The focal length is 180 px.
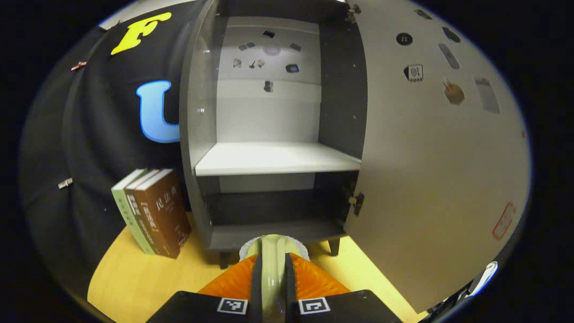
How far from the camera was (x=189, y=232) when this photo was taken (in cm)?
47.5

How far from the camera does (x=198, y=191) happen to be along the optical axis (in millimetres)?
292

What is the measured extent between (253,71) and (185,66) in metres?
0.34

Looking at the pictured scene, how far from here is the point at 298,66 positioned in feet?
1.72

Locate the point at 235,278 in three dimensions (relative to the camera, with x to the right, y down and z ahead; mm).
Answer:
(-31, 84, 81)

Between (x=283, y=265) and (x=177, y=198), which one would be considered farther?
(x=177, y=198)

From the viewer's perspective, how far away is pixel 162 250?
34.1cm

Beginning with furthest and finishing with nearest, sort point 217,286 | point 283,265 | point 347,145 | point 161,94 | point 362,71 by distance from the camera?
1. point 161,94
2. point 347,145
3. point 362,71
4. point 283,265
5. point 217,286

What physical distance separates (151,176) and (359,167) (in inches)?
20.88

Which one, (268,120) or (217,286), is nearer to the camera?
(217,286)

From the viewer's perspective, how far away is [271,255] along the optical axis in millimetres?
121

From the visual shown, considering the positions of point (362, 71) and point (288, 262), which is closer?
point (288, 262)

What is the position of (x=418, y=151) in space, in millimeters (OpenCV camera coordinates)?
(201, -21, 206)

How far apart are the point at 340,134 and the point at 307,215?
0.27 metres

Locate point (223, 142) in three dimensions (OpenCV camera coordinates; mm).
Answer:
(-206, -75, 534)

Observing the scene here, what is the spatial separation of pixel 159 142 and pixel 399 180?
789mm

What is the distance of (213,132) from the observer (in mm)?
477

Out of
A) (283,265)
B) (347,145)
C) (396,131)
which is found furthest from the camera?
(347,145)

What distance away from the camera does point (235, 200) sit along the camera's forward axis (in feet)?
1.66

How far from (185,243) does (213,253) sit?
112 millimetres

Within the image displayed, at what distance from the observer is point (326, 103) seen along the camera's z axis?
53.5 centimetres

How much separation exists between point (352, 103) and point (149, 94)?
746mm

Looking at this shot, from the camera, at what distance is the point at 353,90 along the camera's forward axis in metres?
0.38
